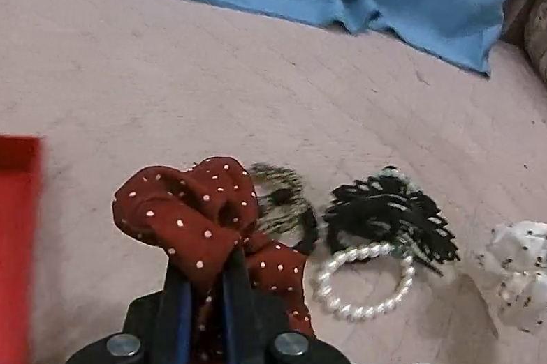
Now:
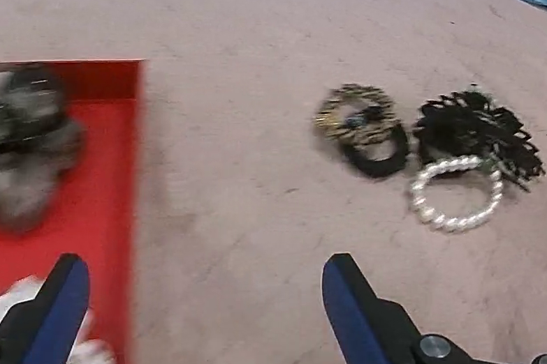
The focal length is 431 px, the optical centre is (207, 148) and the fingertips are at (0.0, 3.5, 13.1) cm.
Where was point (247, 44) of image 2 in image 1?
[155, 115]
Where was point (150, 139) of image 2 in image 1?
[47, 221]
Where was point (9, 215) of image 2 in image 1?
out of view
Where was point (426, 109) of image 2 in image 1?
[339, 192]
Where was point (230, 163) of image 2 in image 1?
[127, 249]
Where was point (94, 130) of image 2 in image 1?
out of view
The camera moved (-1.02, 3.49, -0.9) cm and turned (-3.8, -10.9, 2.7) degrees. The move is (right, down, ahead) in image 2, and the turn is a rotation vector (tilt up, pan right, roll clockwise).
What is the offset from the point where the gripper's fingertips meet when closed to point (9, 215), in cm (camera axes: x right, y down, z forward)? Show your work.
Same point in image 1: out of view, so can't triangulate
Depth: about 20.2 cm
Right of the camera: about -10.1 cm
Down from the camera: about 3.4 cm
Offset = (right, down, depth) - fingertips = (-10.1, 3.4, 20.2) - (0.0, 3.5, 13.1) = (-10.1, -0.1, 7.1) cm
Between the fingers? no
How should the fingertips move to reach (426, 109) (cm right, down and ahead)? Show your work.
Same point in image 1: (339, 192)
Lens distortion: too large to triangulate
Depth: about 26.5 cm
Right of the camera: about 14.9 cm
Down from the camera: about -2.7 cm
Offset = (right, down, depth) - fingertips = (14.9, -2.7, 26.5) - (0.0, 3.5, 13.1) = (14.9, -6.2, 13.4) cm
Between the fingers? no
